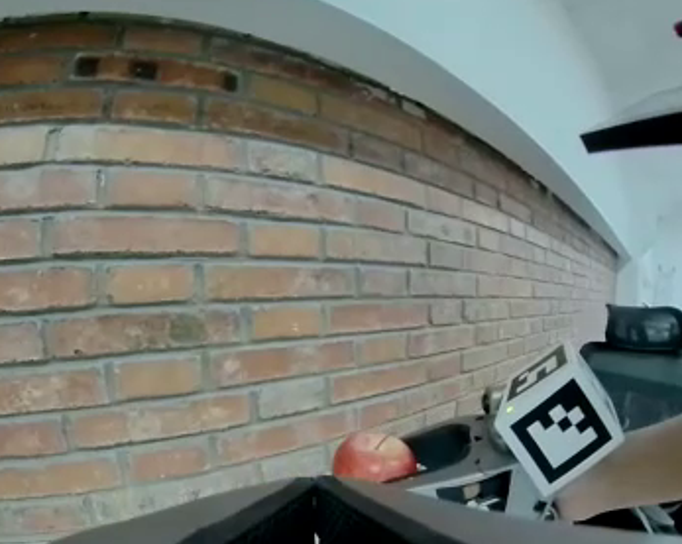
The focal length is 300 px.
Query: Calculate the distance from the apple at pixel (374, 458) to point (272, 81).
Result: 20.2 inches.
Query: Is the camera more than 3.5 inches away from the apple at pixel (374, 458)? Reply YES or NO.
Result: YES.
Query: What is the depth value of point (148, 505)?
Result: 10.4 inches.
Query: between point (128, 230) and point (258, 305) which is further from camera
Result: Point (258, 305).
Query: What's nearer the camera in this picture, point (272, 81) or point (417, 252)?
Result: Point (272, 81).
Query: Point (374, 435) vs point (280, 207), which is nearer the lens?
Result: Point (374, 435).
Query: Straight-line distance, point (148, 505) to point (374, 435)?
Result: 12.9 inches.
